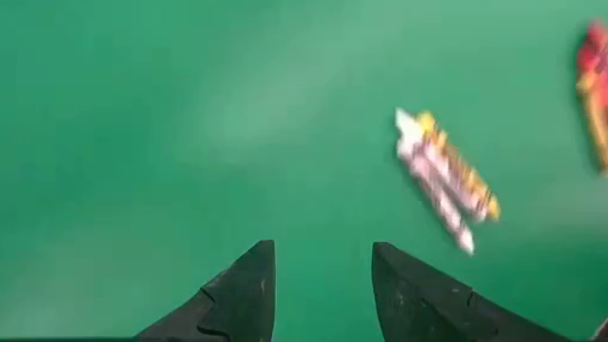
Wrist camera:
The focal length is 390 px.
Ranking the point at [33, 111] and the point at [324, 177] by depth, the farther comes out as the point at [324, 177].
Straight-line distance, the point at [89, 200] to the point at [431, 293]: 156 mm.
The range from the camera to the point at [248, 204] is 200 mm.
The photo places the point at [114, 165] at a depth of 174 mm.
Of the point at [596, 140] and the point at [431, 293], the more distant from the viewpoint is the point at [596, 140].
